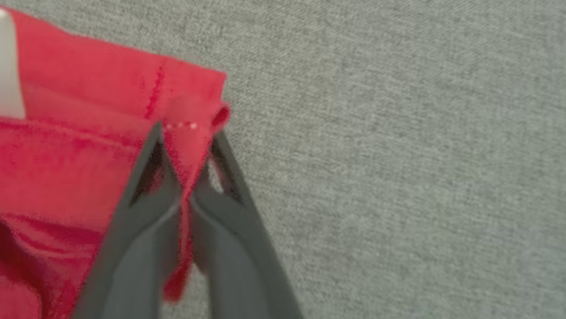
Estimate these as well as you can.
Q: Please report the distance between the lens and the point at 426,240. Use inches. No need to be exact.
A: 6
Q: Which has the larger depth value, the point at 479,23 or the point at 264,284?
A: point at 479,23
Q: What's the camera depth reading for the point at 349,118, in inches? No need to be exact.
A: 6
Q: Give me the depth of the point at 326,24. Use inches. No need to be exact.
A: 6
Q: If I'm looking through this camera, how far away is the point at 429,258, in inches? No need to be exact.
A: 6
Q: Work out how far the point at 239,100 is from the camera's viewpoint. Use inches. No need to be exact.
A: 5
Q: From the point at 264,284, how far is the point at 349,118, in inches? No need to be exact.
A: 3
